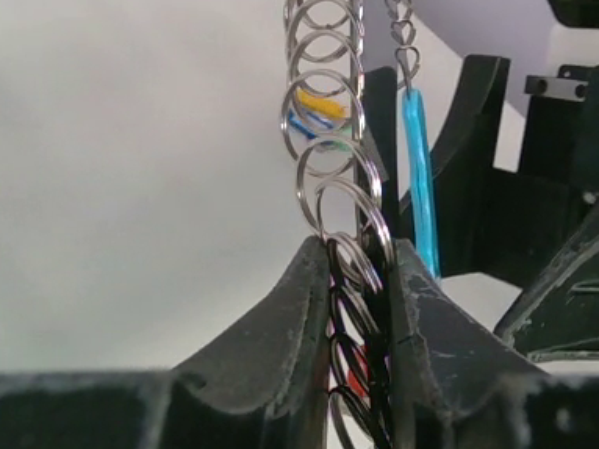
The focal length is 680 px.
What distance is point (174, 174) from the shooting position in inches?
19.92

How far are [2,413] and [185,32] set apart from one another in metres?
0.608

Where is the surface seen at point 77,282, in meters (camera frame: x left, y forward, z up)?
(0.133, 0.428, -0.034)

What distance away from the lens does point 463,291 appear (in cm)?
54.4

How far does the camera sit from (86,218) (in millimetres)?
457

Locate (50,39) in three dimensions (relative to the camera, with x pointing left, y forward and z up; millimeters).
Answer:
(193, 539, 145)

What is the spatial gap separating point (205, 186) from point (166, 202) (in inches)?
1.35

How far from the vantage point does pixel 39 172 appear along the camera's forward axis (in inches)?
18.29

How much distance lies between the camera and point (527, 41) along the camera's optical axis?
76.0cm

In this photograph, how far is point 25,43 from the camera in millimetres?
528

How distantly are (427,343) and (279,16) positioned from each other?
637 mm

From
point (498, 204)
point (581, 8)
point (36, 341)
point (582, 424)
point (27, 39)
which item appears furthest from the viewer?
point (27, 39)

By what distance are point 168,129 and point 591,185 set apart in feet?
1.180

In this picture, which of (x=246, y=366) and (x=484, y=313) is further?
(x=484, y=313)

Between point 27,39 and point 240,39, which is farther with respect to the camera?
point 240,39

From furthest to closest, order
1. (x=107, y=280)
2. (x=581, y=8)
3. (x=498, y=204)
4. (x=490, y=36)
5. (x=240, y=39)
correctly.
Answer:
(x=490, y=36), (x=240, y=39), (x=107, y=280), (x=498, y=204), (x=581, y=8)

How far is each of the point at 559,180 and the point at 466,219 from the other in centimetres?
4.2

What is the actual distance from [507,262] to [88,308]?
254 millimetres

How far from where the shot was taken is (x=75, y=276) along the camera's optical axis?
43.0 centimetres

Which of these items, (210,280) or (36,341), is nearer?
(36,341)

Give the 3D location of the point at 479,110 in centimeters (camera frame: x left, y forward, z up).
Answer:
(-7.7, 27.9, 4.9)

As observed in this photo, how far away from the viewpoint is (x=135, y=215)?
0.472m

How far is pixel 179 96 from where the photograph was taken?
558 mm
